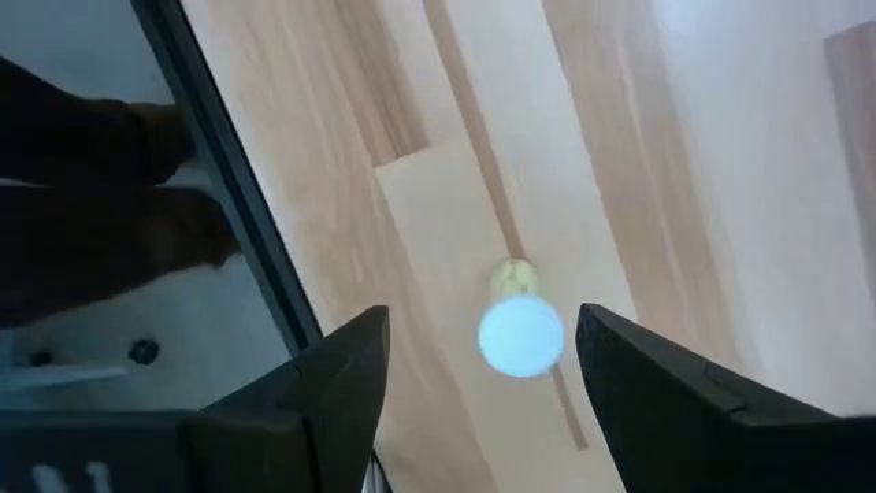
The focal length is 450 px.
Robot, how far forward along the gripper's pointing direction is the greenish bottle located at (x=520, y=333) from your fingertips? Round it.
0.02 m
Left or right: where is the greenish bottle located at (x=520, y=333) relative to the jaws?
Right
